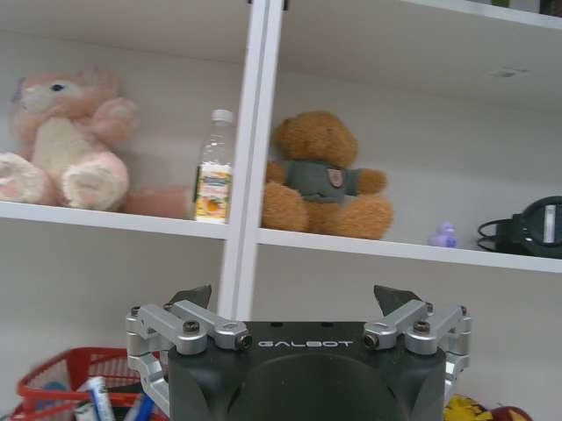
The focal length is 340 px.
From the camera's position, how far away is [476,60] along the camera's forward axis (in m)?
0.58

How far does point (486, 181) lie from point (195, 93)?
24.42 inches

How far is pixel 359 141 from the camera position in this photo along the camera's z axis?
0.69m

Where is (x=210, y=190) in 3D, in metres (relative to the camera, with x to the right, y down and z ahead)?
(-0.089, -0.030, 0.455)

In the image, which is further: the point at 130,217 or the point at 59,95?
the point at 59,95

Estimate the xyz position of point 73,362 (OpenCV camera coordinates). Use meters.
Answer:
(-0.339, 0.249, 0.564)

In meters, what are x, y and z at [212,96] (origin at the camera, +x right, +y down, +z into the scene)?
(-0.126, -0.226, 0.659)

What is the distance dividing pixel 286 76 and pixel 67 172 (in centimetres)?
43.4

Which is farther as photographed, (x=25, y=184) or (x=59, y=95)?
(x=59, y=95)

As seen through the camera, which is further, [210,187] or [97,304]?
[97,304]

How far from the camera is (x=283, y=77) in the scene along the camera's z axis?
67.5cm

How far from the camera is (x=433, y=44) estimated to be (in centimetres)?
54.4

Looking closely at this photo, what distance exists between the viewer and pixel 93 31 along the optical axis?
23.55 inches

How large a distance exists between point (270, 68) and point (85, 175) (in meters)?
0.27

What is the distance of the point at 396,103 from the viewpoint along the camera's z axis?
2.296ft

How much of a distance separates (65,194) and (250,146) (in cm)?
24.9

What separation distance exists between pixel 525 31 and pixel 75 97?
0.69m

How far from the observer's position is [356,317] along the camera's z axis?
664mm

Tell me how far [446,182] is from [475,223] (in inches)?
4.09

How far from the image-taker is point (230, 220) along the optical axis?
41.1cm

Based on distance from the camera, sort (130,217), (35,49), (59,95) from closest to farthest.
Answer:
(130,217) → (59,95) → (35,49)

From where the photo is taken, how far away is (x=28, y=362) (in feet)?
1.93

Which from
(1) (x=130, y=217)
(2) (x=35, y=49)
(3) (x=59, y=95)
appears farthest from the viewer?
(2) (x=35, y=49)
